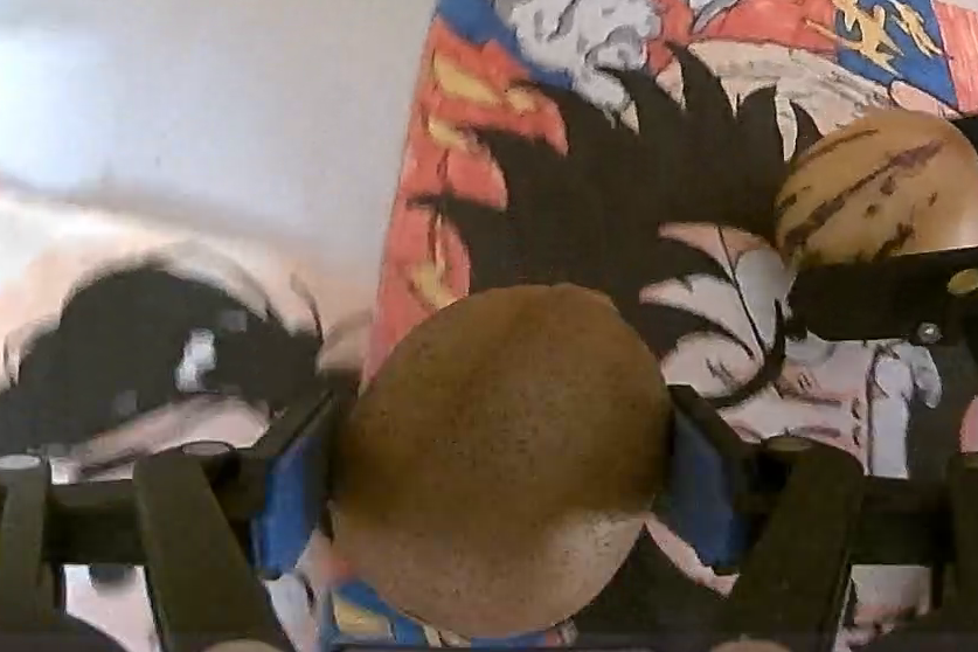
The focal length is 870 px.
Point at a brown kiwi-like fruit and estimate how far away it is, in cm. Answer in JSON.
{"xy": [499, 463], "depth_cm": 12.0}
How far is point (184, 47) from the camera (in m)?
0.202
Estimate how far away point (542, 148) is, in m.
0.212
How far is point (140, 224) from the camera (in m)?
0.179
